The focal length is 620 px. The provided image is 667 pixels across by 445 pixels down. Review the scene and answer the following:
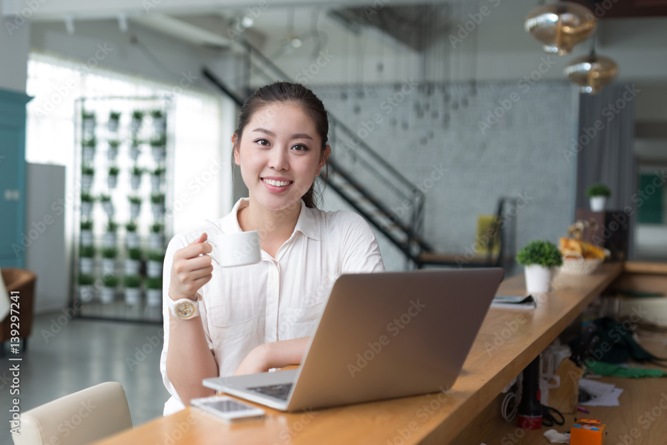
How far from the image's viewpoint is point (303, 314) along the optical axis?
5.13 feet

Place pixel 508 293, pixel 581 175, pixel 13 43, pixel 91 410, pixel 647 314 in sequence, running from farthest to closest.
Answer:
1. pixel 581 175
2. pixel 13 43
3. pixel 647 314
4. pixel 508 293
5. pixel 91 410

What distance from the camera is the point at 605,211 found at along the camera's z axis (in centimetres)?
430

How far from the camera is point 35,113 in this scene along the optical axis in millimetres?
7238

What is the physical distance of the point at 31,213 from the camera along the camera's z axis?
6.98m

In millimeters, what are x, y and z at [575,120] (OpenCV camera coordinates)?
(3466, -1463, 8922)

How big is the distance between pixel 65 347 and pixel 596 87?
189 inches

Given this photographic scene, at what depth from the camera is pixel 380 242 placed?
979cm

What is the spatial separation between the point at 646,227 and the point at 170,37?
65.5 ft

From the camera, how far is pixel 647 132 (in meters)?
12.7

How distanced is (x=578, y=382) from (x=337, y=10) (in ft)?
22.7

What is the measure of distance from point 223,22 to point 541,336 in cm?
890

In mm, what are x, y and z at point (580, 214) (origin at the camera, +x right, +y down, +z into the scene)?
(1765, -57, 4445)

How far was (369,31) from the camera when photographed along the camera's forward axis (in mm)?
8562

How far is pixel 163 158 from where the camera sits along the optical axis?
6.53 m

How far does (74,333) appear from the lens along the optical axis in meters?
6.13

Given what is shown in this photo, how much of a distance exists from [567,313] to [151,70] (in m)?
8.11

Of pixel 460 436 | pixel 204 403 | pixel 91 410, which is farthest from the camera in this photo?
pixel 460 436

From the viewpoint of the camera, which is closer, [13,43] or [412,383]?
[412,383]

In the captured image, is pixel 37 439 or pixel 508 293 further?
pixel 508 293

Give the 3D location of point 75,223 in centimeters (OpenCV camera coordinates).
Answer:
(-309, 1, 743)

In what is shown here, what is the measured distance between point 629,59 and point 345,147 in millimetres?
4309

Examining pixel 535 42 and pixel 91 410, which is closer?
pixel 91 410
